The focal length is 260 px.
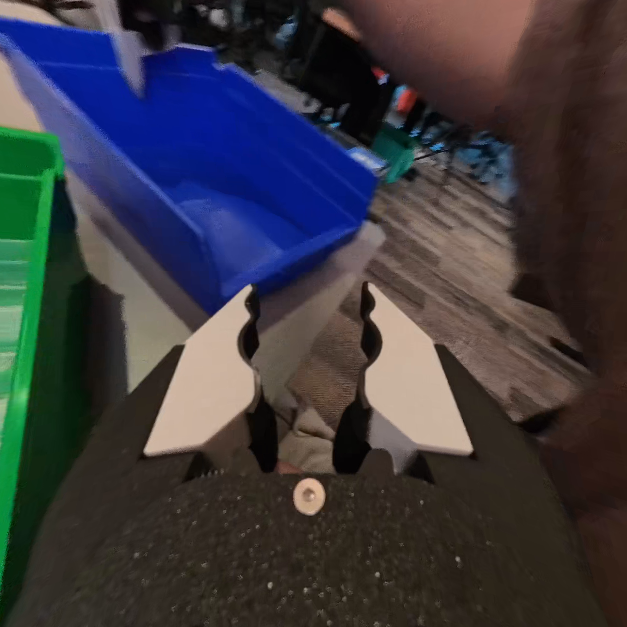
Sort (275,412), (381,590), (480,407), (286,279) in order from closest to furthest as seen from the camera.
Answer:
(381,590)
(480,407)
(286,279)
(275,412)

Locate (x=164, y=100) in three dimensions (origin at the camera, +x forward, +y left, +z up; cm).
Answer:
(31.6, 17.9, 25.6)

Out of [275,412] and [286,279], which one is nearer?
[286,279]

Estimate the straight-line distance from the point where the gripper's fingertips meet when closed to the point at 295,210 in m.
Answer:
0.218

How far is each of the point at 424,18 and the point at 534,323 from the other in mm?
1955

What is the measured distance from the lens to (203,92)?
1.091 ft

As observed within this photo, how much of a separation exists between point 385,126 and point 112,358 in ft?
8.172

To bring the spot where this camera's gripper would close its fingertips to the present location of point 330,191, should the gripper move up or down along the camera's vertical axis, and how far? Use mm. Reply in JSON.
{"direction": "up", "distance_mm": 124}

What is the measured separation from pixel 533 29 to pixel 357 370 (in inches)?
37.37

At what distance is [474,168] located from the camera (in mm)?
3213

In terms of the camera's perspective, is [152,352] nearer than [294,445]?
Yes

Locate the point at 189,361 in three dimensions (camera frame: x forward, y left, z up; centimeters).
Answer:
(8.5, 4.0, -1.6)

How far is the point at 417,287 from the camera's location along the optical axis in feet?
4.793

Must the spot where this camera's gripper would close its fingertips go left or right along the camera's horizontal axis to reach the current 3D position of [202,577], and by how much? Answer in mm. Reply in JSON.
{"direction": "left", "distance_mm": 17}

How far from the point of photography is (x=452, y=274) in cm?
166.5

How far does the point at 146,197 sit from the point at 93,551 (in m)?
0.182

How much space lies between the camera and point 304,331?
10.19 inches

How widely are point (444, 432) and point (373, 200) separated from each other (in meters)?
2.048

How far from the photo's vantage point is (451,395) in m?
0.074

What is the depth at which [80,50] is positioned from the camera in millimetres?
249

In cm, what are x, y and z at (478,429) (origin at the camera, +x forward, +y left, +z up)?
(6.6, -4.1, -2.9)

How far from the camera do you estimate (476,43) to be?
21.3cm

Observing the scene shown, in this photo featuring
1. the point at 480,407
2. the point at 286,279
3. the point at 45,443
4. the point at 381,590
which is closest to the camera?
the point at 381,590

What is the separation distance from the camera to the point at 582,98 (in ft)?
0.554

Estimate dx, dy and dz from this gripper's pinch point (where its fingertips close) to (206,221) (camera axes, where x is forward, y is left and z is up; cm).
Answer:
(13.9, 11.9, 8.7)

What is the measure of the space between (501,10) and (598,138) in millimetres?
135
